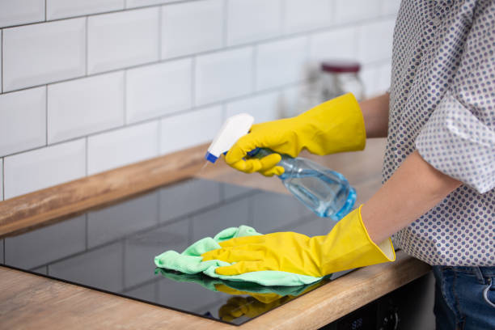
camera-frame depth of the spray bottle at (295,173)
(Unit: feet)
6.2
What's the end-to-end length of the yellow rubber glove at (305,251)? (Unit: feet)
0.9
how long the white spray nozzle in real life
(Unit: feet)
0.3
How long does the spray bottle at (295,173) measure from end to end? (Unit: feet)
0.9
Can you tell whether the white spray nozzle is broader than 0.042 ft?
yep
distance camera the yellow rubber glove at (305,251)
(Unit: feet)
5.3
